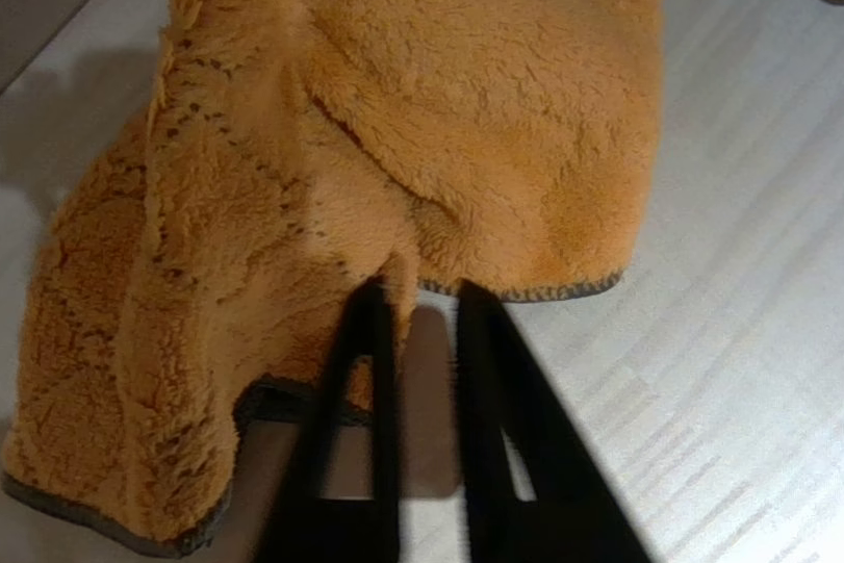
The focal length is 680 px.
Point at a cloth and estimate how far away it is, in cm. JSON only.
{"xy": [398, 118], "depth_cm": 14.9}
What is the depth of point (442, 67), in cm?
13.9
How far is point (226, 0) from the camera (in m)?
0.111
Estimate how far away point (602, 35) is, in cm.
14.6
